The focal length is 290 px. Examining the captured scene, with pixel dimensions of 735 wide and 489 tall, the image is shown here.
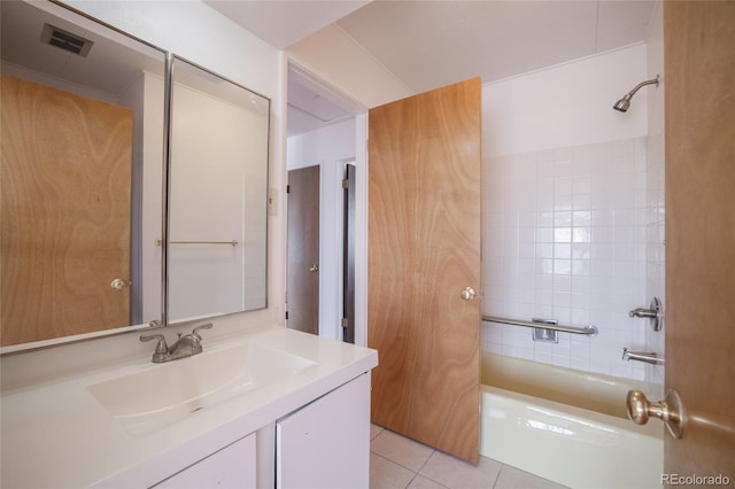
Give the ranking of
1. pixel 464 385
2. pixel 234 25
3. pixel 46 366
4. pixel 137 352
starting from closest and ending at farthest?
pixel 46 366 < pixel 137 352 < pixel 234 25 < pixel 464 385

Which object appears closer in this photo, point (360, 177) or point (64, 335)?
point (64, 335)

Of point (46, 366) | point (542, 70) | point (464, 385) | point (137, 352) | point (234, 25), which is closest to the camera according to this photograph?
point (46, 366)

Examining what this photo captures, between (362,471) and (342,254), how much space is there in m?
1.99

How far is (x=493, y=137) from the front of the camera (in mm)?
2299

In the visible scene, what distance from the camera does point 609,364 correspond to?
1.89 metres

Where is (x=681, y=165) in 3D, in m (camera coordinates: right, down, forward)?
(0.50, -0.13, 0.46)

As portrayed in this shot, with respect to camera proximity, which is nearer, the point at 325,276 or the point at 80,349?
the point at 80,349

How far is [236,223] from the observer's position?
4.14 feet

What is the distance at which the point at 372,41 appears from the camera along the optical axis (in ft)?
5.98

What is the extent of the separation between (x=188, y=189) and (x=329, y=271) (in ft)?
6.19

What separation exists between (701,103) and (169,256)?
4.46 feet

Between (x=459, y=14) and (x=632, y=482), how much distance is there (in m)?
2.44

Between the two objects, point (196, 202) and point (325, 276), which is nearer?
point (196, 202)

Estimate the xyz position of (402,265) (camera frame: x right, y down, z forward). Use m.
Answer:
(0.22, 0.14, 1.86)

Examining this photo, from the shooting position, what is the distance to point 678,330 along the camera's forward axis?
1.61 feet

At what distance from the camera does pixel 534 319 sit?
6.95ft

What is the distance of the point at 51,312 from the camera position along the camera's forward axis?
2.68ft

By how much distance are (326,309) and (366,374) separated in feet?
6.47

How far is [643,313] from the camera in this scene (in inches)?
61.1

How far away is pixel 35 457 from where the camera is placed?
0.52 meters

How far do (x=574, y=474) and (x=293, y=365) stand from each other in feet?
4.95

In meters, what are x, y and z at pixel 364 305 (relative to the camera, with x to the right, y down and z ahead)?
(-0.02, 0.44, 2.08)
